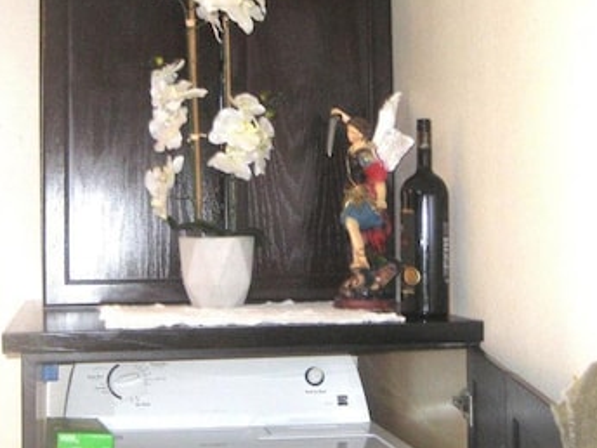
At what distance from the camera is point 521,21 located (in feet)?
6.32

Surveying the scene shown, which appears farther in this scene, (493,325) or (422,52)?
(422,52)

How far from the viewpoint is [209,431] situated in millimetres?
2500

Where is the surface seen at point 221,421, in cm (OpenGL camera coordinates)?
(-17, -43, -255)

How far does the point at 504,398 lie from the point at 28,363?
32.0 inches

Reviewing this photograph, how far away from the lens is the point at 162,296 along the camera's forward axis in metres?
2.64

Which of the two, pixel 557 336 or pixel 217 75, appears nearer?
pixel 557 336

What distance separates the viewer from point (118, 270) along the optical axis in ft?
8.64

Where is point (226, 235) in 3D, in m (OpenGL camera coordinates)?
(-0.15, -0.02, -2.37)

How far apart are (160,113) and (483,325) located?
31.3 inches

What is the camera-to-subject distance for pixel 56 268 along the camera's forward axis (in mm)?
2607

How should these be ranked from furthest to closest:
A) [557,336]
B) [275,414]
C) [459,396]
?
[275,414], [459,396], [557,336]

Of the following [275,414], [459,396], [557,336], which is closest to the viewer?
[557,336]

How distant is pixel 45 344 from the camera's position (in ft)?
6.63

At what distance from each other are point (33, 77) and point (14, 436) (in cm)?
91

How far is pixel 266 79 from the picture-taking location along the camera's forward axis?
2667 millimetres

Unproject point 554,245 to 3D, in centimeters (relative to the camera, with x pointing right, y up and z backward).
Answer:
(39, -3, -181)

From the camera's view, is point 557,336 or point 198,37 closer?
point 557,336

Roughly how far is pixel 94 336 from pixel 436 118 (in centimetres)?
85

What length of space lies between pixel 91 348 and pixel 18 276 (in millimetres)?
961

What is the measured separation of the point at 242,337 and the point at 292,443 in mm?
370

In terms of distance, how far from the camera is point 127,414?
252cm

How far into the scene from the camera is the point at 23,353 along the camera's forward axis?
201 centimetres
